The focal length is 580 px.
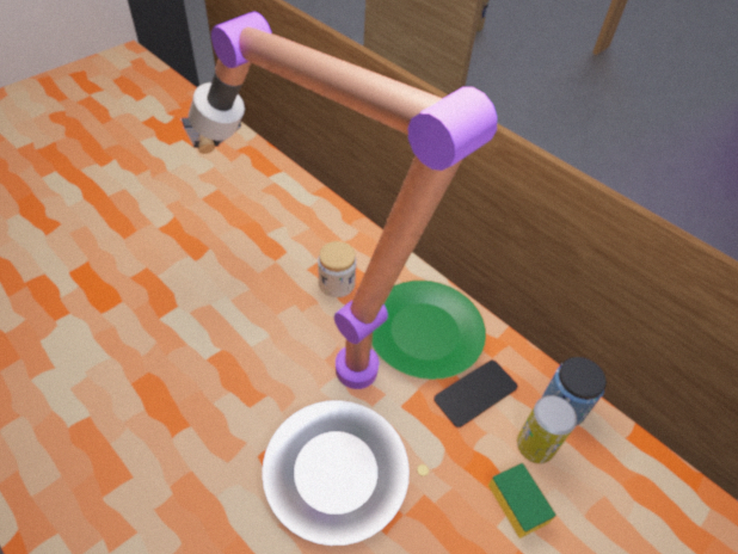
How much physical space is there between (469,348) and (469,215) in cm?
49.3

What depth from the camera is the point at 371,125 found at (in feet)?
5.28

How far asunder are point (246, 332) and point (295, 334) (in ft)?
0.31

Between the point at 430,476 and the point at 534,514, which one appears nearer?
the point at 534,514

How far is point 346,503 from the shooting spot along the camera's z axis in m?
0.93

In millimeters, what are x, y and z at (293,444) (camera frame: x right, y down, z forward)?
(-127, 280, 981)

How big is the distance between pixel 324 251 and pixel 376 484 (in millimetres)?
441

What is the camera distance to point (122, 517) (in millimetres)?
901

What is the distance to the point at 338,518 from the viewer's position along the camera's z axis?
91.3cm

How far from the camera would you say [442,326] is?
115.7 centimetres

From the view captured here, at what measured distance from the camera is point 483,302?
1.67 metres

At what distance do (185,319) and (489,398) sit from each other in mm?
595

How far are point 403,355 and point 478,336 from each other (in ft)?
0.50

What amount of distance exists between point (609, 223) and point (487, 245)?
36.3 cm

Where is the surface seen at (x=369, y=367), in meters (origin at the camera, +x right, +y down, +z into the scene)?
(0.001, 0.162, 1.054)

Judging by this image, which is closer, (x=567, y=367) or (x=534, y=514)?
(x=534, y=514)

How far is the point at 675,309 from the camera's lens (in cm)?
120.6

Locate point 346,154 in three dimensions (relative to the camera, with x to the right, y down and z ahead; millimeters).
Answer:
(-67, -373, 1771)

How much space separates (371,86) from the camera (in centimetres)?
62.8

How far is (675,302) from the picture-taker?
1197mm
